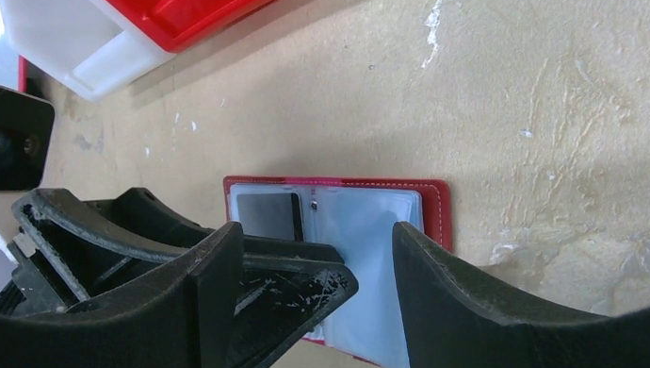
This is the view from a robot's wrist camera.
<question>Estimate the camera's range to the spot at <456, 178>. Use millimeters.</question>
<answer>Approx. 187 mm</answer>
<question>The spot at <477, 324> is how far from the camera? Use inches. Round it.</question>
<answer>Approx. 3 in</answer>
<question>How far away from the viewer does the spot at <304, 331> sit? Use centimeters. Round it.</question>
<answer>Approx. 16 cm</answer>
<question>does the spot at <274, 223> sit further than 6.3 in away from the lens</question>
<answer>Yes</answer>
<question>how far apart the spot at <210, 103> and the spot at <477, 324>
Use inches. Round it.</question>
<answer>Approx. 10 in</answer>
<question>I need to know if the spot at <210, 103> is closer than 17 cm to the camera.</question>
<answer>No</answer>
